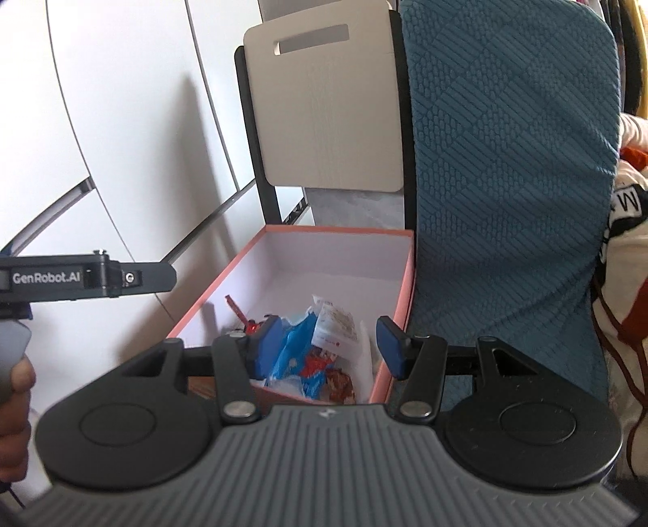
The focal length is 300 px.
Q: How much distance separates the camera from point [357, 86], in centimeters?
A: Roughly 43.2 centimeters.
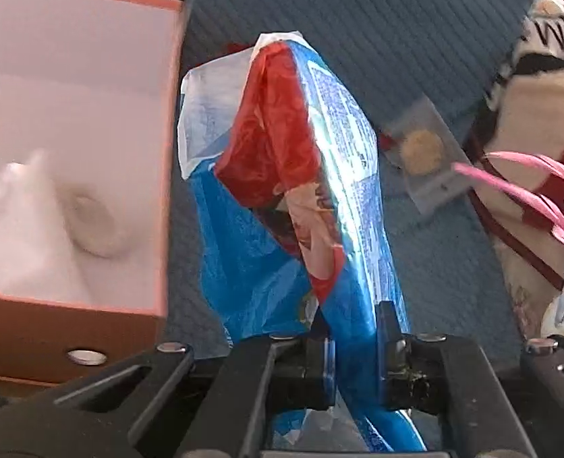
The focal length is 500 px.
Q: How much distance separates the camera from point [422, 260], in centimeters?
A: Roughly 49.3 centimeters.
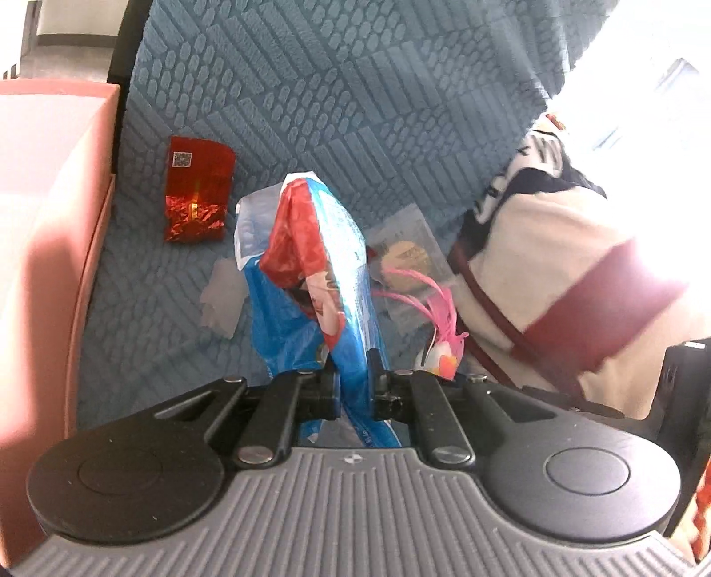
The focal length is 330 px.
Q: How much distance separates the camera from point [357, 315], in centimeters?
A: Roughly 12.3 centimeters.
